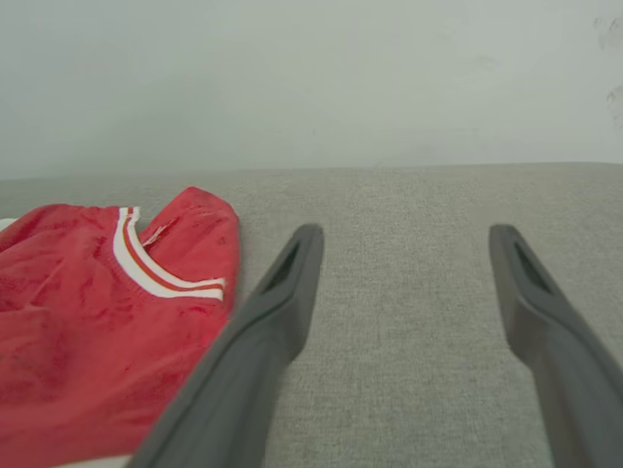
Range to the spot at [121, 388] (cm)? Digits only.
17.8
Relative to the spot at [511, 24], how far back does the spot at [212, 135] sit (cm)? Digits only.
15.6
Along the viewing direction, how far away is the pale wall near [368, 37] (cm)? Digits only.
51.6
